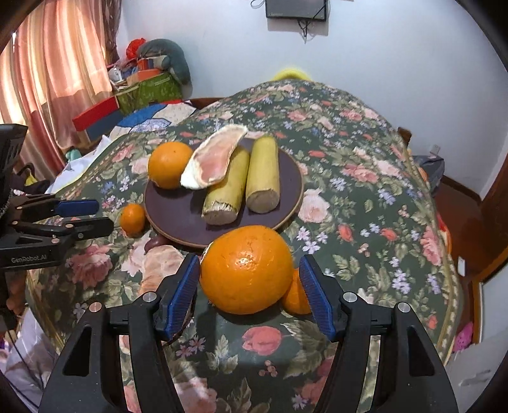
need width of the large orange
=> 6.2 centimeters
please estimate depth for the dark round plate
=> 21.5 centimeters
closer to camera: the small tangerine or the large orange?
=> The large orange
